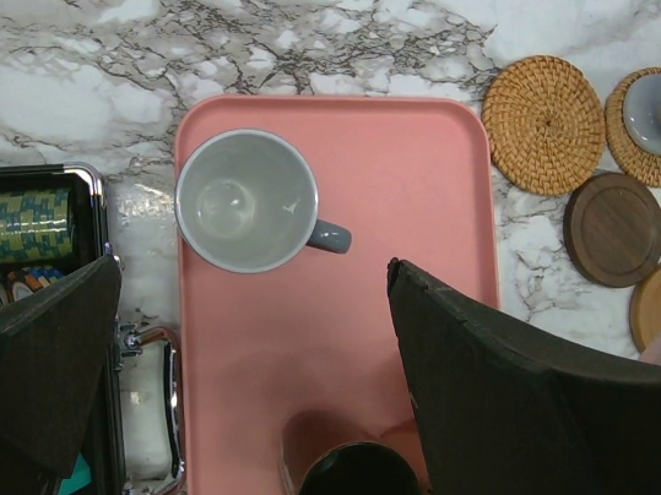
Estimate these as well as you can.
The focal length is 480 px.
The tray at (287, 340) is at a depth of 12.4 in.
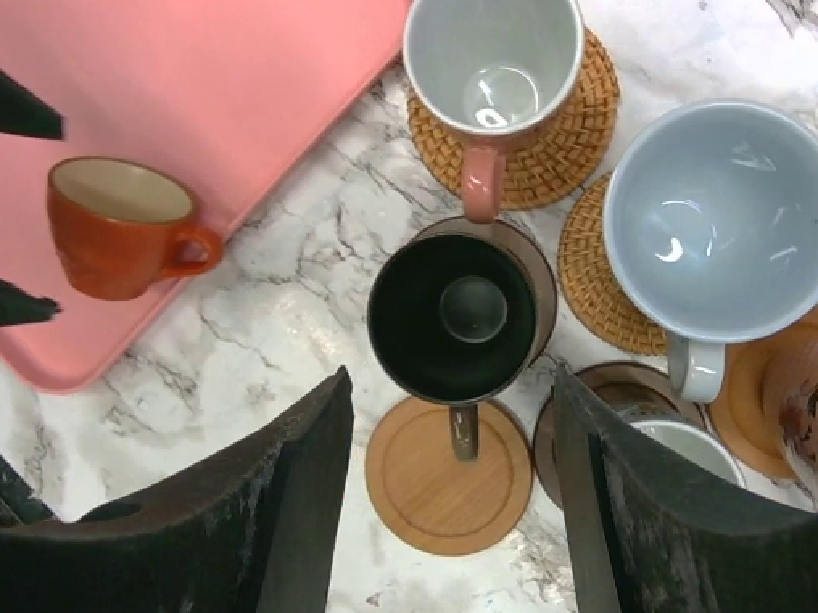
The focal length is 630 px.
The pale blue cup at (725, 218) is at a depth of 10.8 in.
